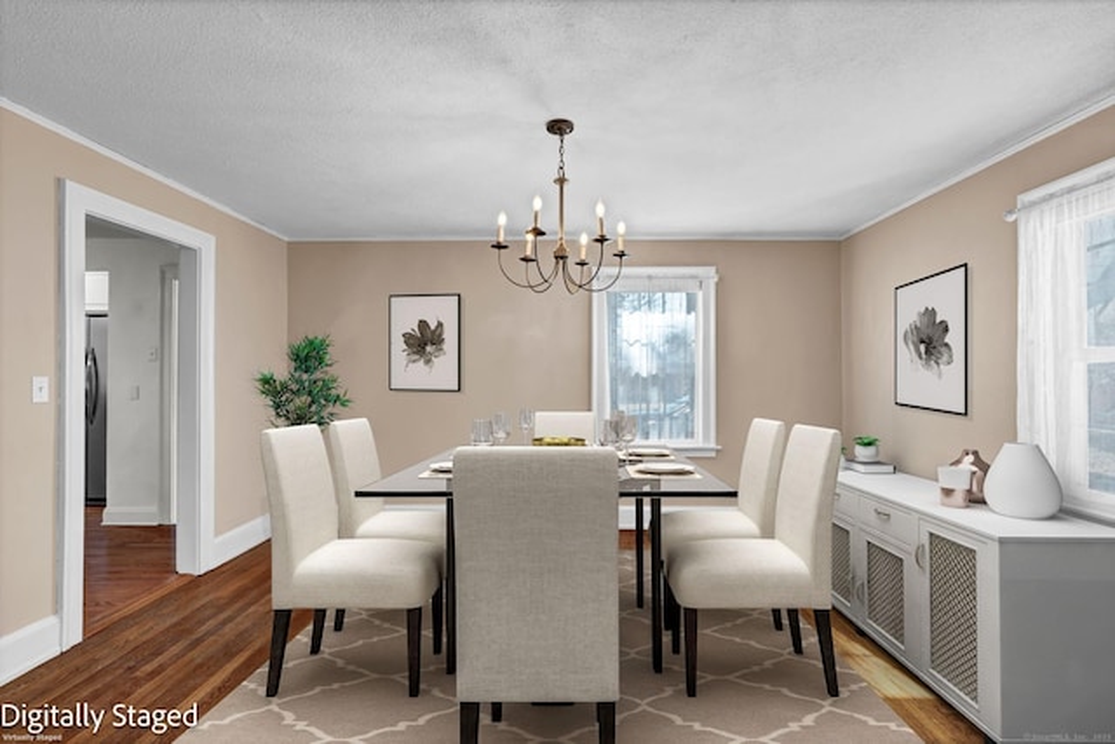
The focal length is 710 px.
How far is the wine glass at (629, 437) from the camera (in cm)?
335.5
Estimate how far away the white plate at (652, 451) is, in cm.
371.9
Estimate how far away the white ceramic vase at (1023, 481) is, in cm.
267.6
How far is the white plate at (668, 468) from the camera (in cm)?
300.6
